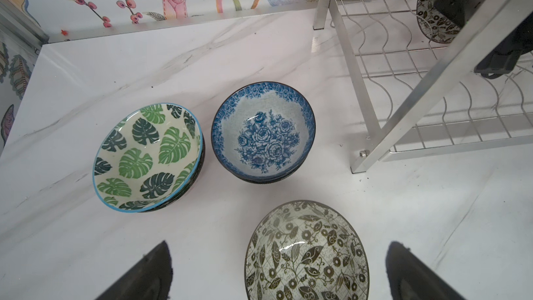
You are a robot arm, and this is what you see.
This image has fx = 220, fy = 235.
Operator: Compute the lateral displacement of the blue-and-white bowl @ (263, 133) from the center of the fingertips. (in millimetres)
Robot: The side offset from the fingertips to the blue-and-white bowl @ (263, 133) works out to 22 mm to the left.
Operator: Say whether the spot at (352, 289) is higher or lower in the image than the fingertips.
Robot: In the image, the spot at (352, 289) appears lower than the fingertips.
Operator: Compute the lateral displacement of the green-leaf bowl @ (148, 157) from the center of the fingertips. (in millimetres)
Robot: The side offset from the fingertips to the green-leaf bowl @ (148, 157) works out to 168 mm to the left.
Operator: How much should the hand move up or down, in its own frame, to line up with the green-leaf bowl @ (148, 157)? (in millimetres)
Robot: The up/down offset of the green-leaf bowl @ (148, 157) from the tool axis, in the end effector's frame, is 69 mm down.
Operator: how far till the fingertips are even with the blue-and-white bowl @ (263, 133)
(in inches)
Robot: The approach depth from the fingertips to the blue-and-white bowl @ (263, 133) is about 7.8 in.
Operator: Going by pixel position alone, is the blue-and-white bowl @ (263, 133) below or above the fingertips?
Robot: In the 2D image, the blue-and-white bowl @ (263, 133) is above the fingertips.
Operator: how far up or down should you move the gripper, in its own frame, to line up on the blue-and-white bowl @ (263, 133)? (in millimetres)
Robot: The TCP, moving up or down in the gripper's own frame to center on the blue-and-white bowl @ (263, 133), needs to go 47 mm down.
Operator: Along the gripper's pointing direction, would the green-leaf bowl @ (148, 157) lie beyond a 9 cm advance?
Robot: yes
